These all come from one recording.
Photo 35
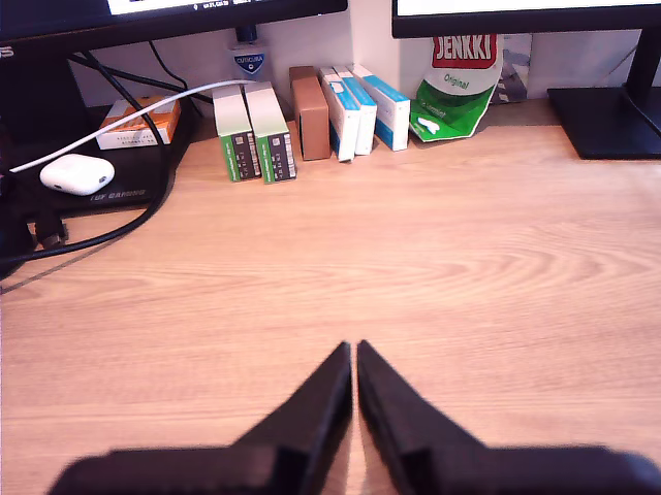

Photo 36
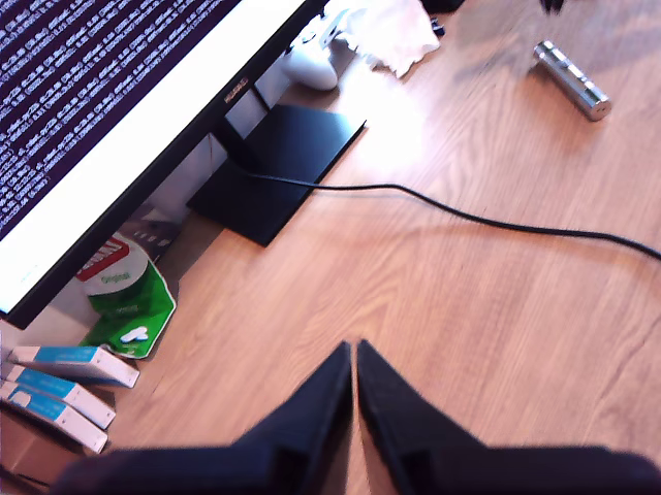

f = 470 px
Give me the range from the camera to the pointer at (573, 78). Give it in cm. Approx. 38.6 centimeters
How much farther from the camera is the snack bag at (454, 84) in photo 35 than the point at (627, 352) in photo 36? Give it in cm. 28.4 centimeters
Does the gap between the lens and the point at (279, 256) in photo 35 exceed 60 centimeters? No
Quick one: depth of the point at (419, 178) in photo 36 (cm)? Approx. 42.7 centimeters
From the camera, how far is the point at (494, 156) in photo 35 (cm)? Approx. 47.2 centimeters
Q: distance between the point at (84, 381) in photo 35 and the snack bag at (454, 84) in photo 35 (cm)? Approx. 47.9 centimeters
